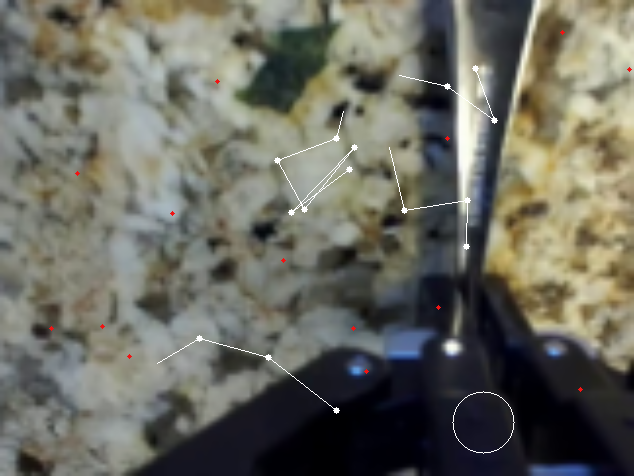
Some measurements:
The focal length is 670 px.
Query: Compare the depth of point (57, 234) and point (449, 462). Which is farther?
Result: Point (57, 234).
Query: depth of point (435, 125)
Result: 15.3 cm.
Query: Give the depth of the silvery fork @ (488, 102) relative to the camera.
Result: 14.3 cm.
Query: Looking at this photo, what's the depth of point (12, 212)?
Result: 16.5 cm.
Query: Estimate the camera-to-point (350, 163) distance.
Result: 15.7 cm.
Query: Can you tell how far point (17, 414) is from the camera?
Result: 18.8 cm.
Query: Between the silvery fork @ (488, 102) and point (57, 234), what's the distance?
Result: 10.6 cm.
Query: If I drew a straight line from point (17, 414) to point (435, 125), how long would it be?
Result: 13.7 cm.
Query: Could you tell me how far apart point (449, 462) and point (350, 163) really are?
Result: 8.5 cm.
